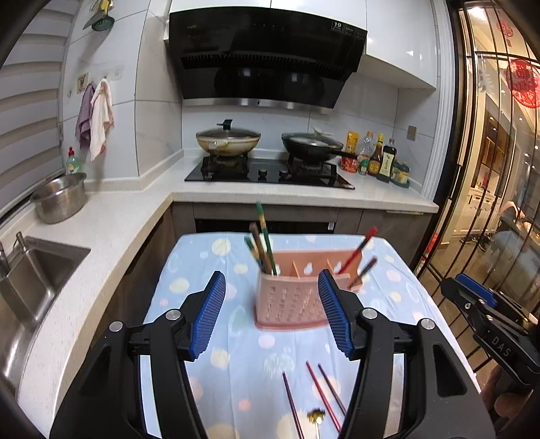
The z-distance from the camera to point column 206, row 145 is 0.865 m.
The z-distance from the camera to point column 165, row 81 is 0.746 m.
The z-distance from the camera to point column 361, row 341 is 0.062 m.
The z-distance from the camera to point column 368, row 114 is 1.173 m.
